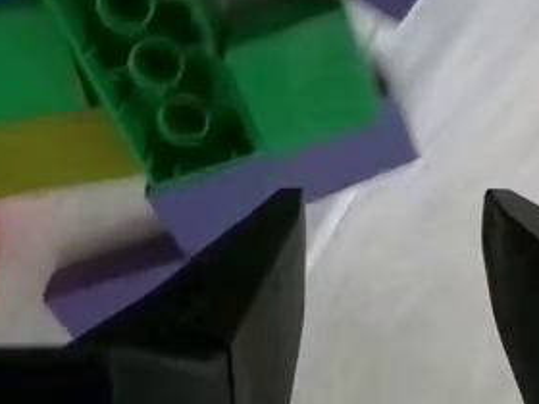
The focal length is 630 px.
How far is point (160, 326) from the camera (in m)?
0.06
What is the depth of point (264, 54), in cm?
14.0
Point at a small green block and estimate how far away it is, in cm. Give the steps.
Location: (297, 62)
Endpoints: (272, 0), (328, 139)
Size in pixels = √((328 - 272)² + (139 - 0)²) = 150 px
Real size ≈ 3.7 cm
Depth = focal length × real size / size in pixels = 630 × 3.7 / 150 = 15.5 cm
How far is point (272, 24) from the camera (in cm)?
14.4
